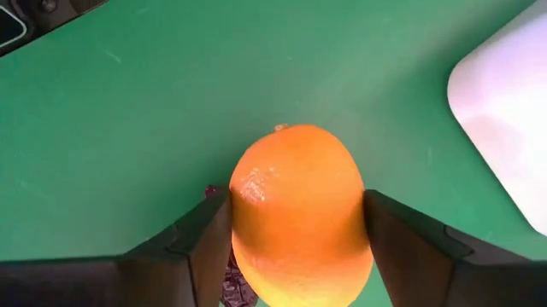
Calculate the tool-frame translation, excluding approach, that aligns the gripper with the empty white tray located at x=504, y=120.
Right: 10.8 cm; up: 2.2 cm
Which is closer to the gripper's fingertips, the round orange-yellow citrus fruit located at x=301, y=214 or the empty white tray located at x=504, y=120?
The round orange-yellow citrus fruit
